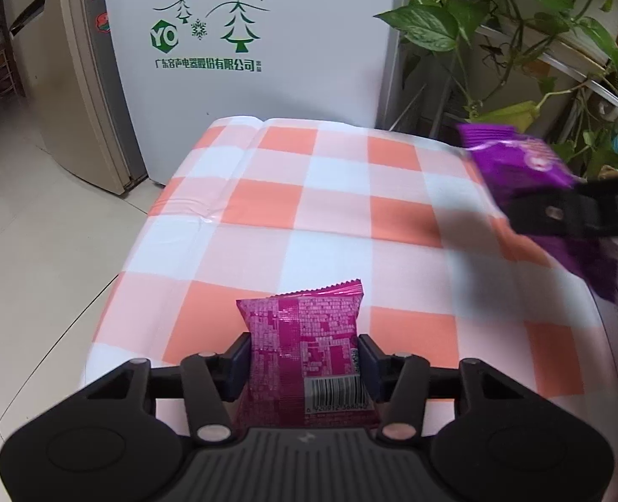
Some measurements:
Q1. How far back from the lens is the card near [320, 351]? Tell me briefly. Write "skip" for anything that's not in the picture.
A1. skip

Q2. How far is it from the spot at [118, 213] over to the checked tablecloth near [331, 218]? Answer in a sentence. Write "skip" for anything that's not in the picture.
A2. The direct distance between the spot at [118, 213] and the checked tablecloth near [331, 218] works out to 633 mm.

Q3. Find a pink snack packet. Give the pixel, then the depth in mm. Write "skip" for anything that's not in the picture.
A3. [305, 333], 146 mm

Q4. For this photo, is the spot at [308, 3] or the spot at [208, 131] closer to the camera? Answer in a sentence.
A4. In this photo, of the spot at [308, 3] and the spot at [208, 131], the one closer to the camera is the spot at [308, 3].

